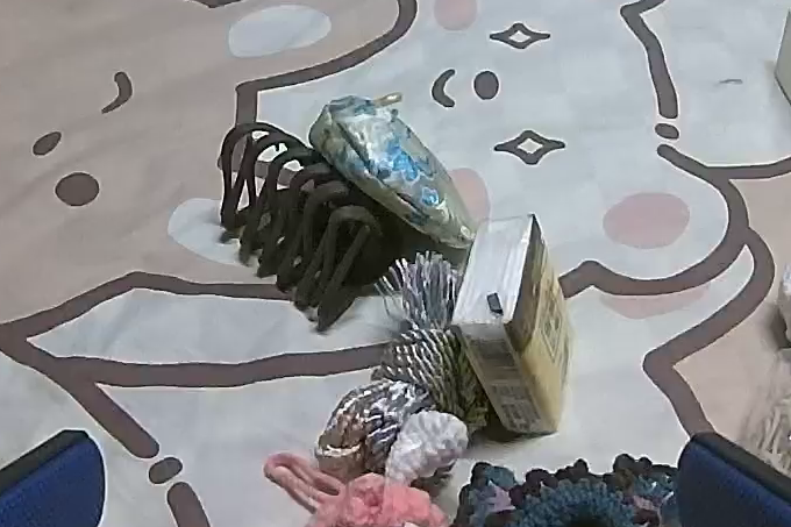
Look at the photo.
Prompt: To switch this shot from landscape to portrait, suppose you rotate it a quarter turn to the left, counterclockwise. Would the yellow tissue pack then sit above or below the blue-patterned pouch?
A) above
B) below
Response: A

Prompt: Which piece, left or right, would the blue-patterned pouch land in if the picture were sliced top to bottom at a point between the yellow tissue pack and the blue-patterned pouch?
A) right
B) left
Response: B

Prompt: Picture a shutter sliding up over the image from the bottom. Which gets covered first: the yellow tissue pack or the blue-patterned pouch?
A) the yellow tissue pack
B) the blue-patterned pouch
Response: A

